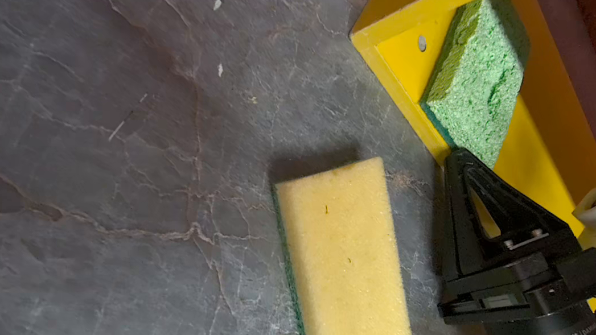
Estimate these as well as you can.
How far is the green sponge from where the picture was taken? 10.1 inches.
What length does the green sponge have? 4.6 inches.
